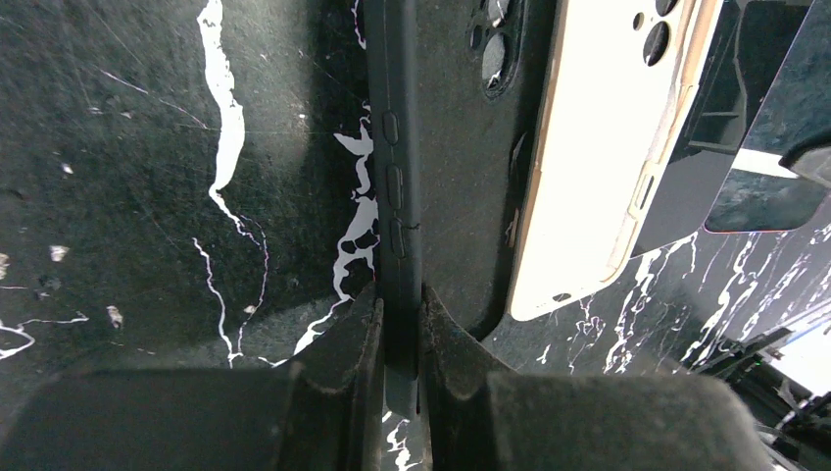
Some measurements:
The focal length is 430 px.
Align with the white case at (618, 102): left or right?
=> right
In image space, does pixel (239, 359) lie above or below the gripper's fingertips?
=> below
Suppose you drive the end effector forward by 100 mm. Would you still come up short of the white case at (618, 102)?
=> no
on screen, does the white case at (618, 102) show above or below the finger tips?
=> above
